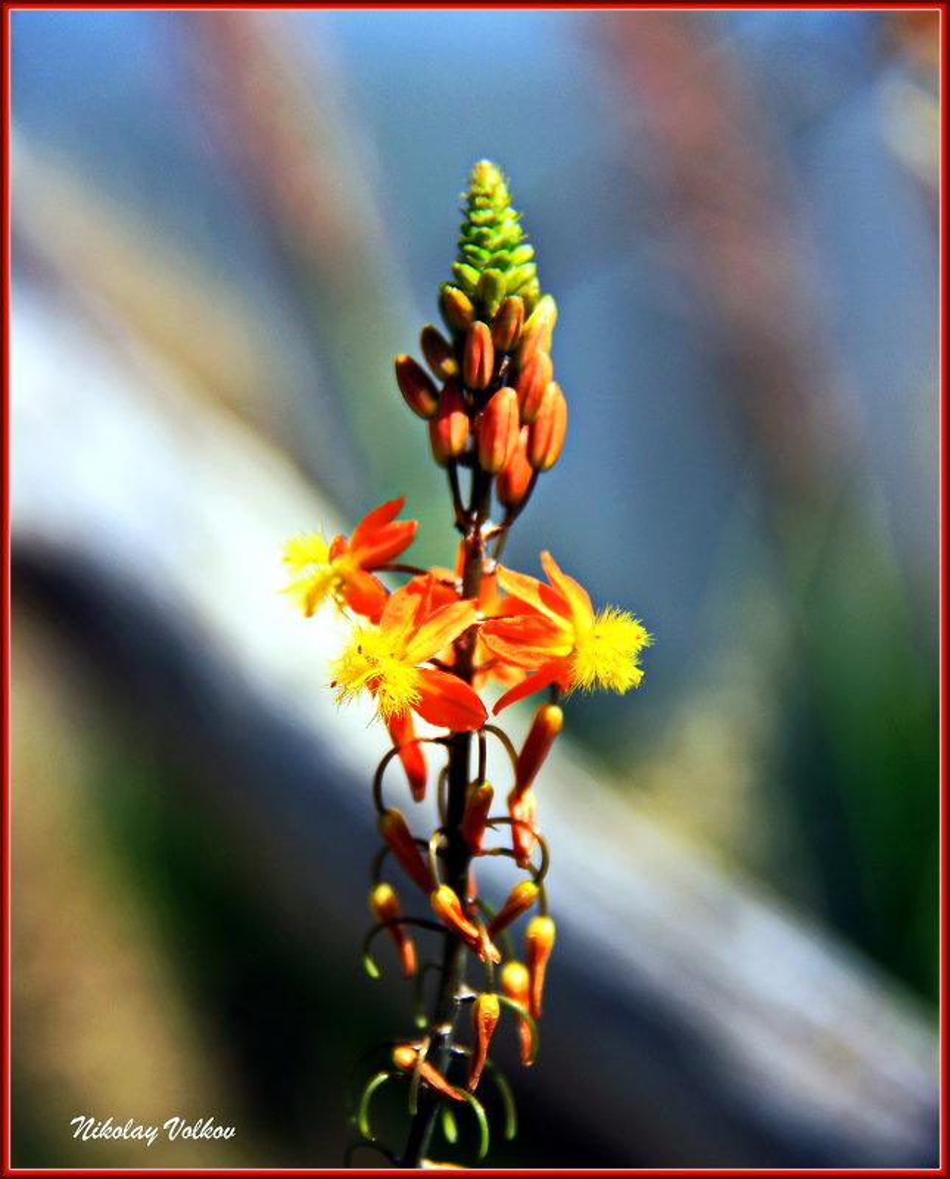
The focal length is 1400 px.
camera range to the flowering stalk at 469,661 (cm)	16.3
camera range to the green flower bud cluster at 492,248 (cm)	16.0
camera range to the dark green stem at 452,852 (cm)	15.9
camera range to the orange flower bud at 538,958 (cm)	16.4
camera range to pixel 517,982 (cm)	16.5
